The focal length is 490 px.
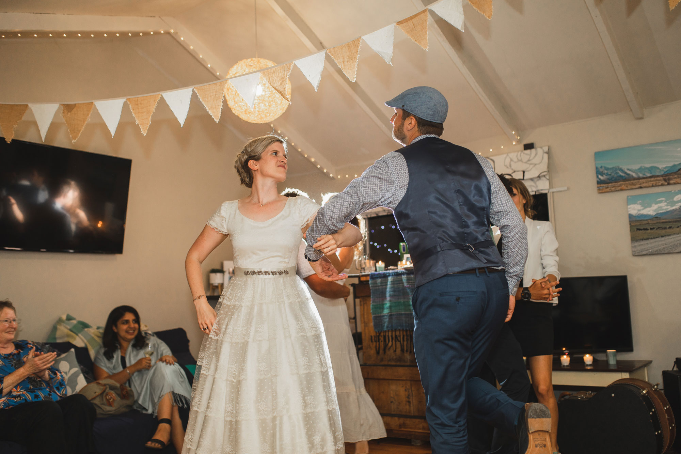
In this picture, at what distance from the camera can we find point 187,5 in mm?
4688

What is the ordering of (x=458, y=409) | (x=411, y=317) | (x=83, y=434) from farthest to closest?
(x=411, y=317) → (x=83, y=434) → (x=458, y=409)

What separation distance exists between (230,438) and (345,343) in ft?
4.93

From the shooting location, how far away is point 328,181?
6.59 metres

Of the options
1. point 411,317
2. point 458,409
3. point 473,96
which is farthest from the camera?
point 473,96

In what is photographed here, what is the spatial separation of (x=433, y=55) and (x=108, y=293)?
12.3 feet

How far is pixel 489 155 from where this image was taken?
17.4ft

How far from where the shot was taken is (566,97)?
15.0 feet

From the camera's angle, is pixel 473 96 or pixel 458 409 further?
pixel 473 96

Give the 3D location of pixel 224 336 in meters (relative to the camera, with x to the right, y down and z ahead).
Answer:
(-0.46, 0.44, 1.97)

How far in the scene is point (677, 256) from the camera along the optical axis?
4.31 meters

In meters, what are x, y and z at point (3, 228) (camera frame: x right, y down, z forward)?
(-2.69, 0.01, 3.95)

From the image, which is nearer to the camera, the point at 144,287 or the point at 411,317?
the point at 411,317

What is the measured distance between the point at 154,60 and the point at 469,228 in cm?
477

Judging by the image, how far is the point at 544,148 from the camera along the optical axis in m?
4.89

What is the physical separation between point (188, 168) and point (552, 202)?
3955 mm

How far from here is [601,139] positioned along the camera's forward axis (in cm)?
471

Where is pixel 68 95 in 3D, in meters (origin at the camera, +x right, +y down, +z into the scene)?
(-2.52, -1.22, 4.59)

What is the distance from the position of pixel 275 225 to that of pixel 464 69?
9.44ft

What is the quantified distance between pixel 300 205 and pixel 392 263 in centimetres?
380

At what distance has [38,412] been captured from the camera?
111 inches

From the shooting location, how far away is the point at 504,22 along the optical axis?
3.93 m
